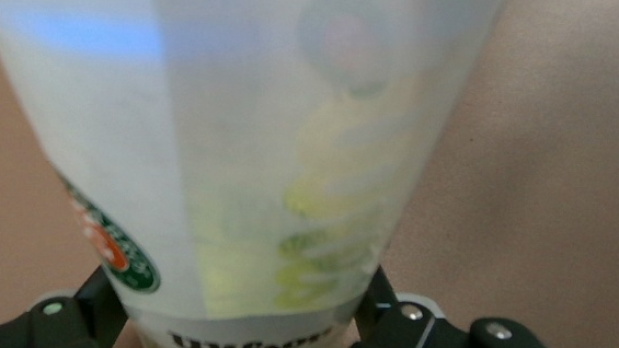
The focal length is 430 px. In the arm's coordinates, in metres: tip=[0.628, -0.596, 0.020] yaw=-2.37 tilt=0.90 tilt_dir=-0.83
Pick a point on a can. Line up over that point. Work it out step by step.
Can: at (247, 103)
Going straight down, the gripper lands at: (246, 298)
Gap right in the picture ≈ 0.004 m
Gap up in the picture ≈ -0.029 m, ignoring height (the point only appears above the landing spot because of the viewpoint)
Picture right, in the arm's axes = (cos(yaw), sin(yaw)) = (cos(-2.37), sin(-2.37)) = (-0.717, -0.697)
Picture up, in the arm's axes = (-sin(yaw), cos(yaw)) = (0.697, -0.717)
Move = gap right × picture right + gap up × picture up = 0.004 × (-0.717, -0.697) + (-0.029) × (0.697, -0.717) = (-0.023, 0.018) m
Goal = tip + move = (0.628, -0.596) + (-0.023, 0.018) = (0.605, -0.578) m
Distance to move = √((-0.023)² + 0.018²) = 0.029 m
Lined up before moving (within 0.02 m)? 0.029 ≥ 0.02, so no
